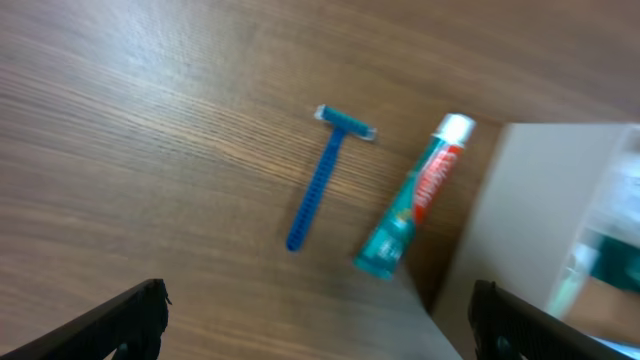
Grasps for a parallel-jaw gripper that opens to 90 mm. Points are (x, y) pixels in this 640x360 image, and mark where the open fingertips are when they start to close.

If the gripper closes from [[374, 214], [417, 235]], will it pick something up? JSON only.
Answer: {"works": true}

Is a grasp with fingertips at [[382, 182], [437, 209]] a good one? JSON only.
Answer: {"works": true}

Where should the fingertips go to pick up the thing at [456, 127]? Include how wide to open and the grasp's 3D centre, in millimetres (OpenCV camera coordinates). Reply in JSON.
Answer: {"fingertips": [[384, 179], [438, 206]], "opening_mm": 54, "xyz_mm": [74, 10, 266]}

